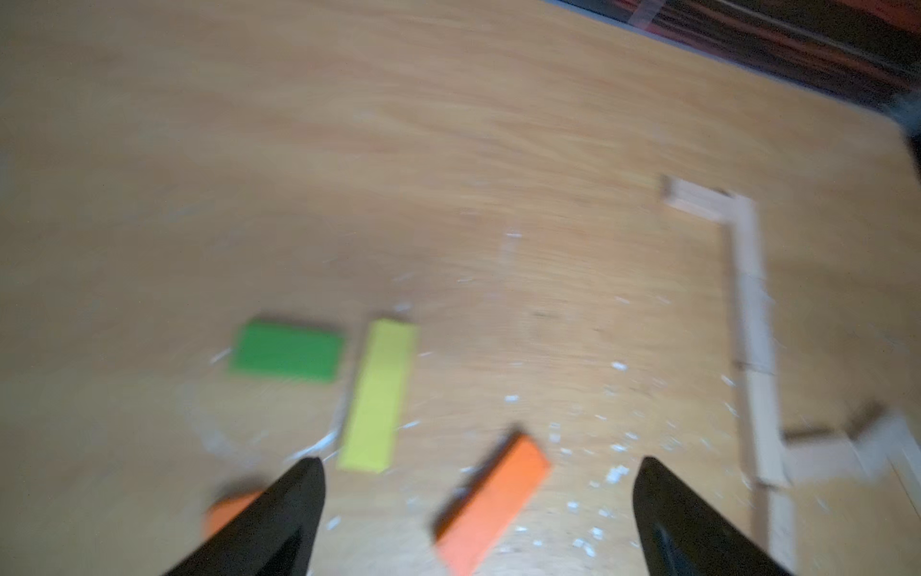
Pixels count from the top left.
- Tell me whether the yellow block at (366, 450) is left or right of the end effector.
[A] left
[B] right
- [A]
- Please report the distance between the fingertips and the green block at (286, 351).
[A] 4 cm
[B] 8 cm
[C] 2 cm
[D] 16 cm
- [D]
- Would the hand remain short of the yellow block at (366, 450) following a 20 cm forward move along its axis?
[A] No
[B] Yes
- [A]
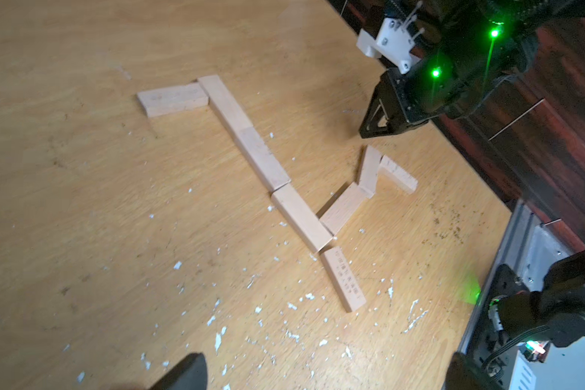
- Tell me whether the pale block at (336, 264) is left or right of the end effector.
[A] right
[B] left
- [A]
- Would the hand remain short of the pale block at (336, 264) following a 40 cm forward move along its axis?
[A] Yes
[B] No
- [B]
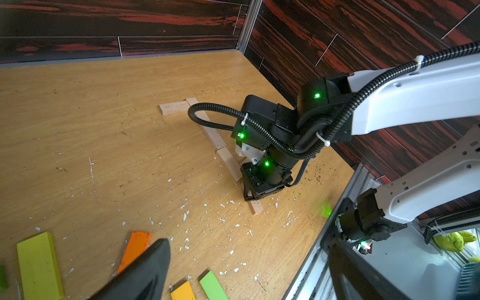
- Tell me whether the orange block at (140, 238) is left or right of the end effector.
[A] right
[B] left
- [B]
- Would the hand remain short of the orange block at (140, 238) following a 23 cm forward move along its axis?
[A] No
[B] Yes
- [A]
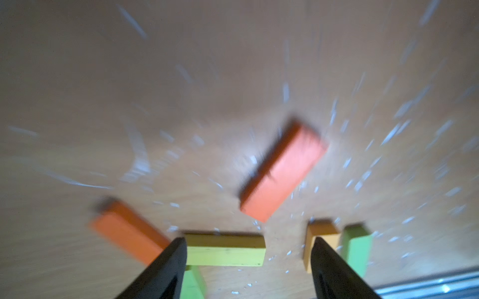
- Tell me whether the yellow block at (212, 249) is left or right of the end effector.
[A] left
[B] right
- [A]
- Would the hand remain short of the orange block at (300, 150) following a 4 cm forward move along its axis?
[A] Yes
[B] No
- [A]
